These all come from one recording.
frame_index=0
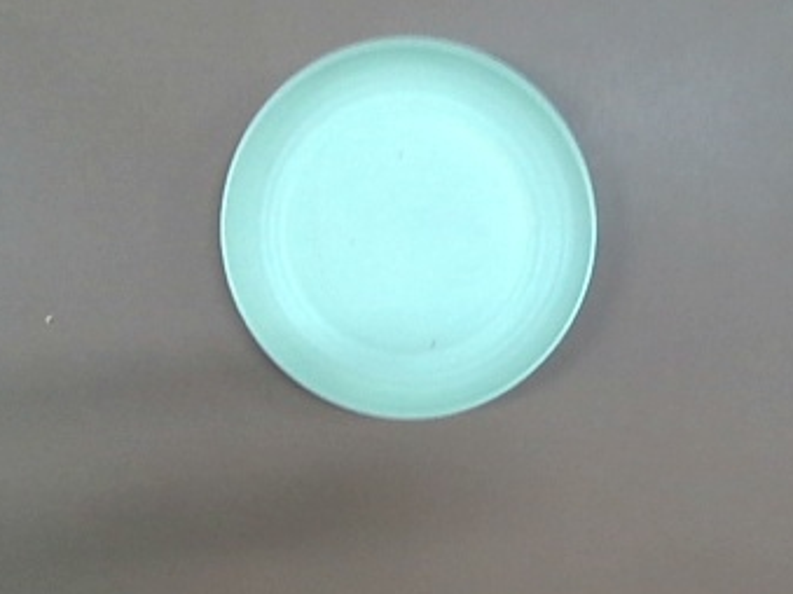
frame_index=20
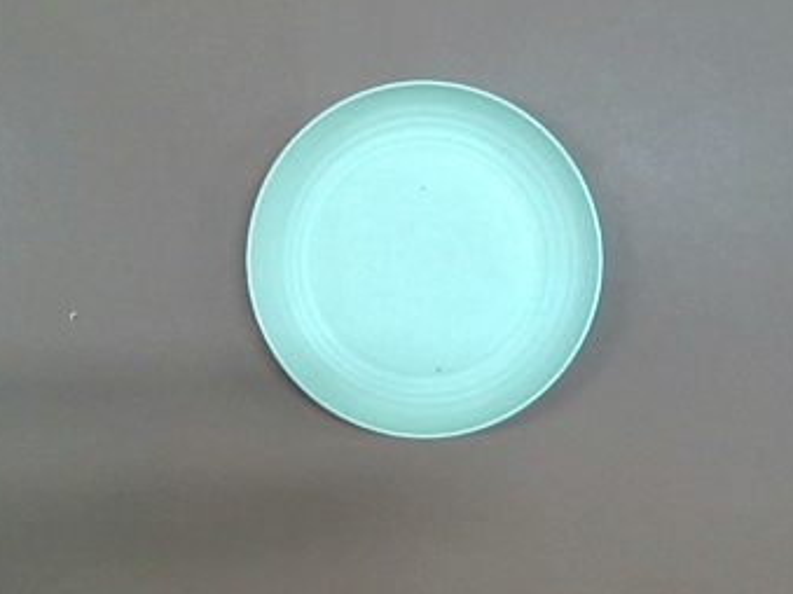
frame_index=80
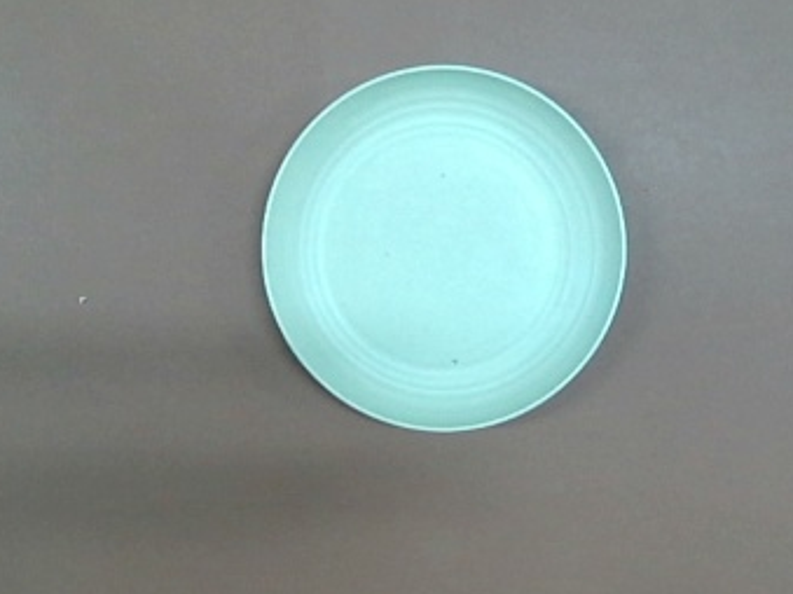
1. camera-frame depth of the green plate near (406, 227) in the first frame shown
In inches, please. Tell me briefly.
About 22.1 inches from the camera.
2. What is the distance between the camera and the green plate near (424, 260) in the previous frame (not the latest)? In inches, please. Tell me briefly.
Maybe 23.2 inches.
